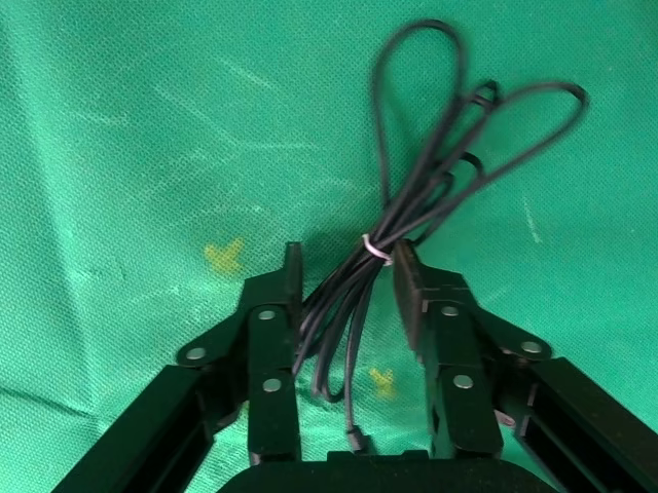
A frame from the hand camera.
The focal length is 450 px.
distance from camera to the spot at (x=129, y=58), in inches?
about 5.5 inches
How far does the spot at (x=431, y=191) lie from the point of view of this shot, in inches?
about 6.4 inches
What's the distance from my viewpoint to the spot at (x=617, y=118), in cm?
about 18.1 centimetres
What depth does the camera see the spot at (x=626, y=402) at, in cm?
about 21.5 centimetres
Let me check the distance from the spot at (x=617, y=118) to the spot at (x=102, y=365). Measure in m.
about 0.219 metres
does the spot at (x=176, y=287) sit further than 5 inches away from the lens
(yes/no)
yes
